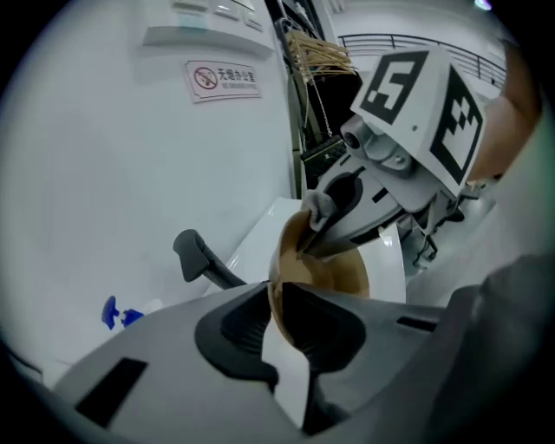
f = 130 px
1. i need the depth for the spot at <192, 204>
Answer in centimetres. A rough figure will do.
26 cm
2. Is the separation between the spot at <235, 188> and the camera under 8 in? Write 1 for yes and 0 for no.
0
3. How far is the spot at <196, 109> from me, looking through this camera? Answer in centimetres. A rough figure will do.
21 cm
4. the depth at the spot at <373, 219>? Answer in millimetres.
77 mm
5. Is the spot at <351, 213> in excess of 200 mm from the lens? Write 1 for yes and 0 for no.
0
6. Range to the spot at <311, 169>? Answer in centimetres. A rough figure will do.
54 cm
